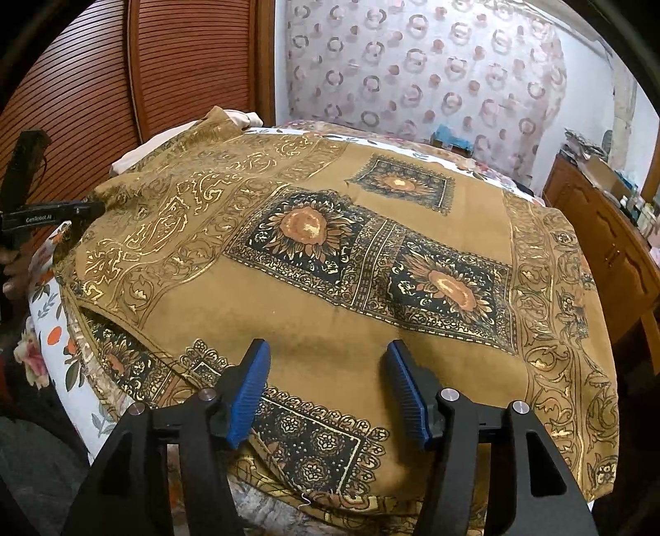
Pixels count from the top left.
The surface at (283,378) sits 11 centimetres from the camera.
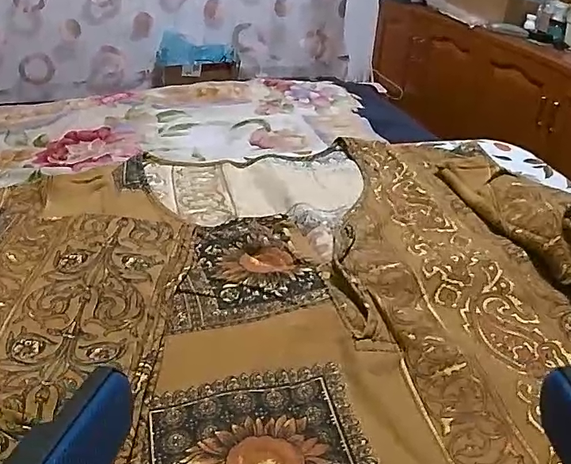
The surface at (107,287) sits 26 centimetres from the camera.
